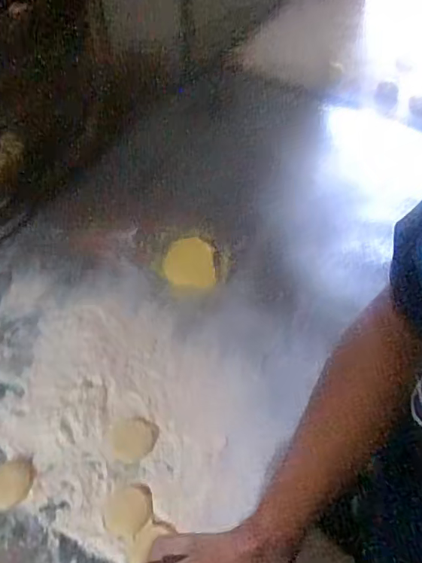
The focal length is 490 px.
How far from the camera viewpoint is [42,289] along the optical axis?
0.83 metres

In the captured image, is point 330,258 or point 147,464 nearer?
point 147,464

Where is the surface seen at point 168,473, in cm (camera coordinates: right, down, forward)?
(-5.8, 25.8, 66.4)

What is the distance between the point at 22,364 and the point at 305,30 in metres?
1.24

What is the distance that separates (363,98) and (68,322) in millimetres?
821

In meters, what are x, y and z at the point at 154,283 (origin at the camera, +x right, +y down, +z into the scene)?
(-0.097, 0.003, 0.836)

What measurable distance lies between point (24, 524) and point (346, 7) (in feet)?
5.17

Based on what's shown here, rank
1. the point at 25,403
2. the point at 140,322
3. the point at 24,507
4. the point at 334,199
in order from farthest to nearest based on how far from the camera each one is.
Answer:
1. the point at 334,199
2. the point at 140,322
3. the point at 25,403
4. the point at 24,507

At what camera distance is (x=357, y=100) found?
111.2cm

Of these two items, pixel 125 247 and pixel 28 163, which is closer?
pixel 28 163

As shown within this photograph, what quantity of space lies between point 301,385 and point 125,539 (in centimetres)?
31.0

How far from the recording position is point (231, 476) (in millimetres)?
671

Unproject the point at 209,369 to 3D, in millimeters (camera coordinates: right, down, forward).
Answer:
(-3, 135, 753)

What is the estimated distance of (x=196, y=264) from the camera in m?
0.85

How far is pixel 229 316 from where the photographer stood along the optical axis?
802 millimetres

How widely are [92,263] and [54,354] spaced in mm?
177

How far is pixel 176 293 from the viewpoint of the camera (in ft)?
2.72

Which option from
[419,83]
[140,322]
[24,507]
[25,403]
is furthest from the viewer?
[419,83]

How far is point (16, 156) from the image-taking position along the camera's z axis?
0.73 m

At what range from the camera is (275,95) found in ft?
3.45

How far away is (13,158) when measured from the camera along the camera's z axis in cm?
73.7

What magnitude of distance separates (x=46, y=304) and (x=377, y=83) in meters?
0.87

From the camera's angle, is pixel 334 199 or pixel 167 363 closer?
pixel 167 363
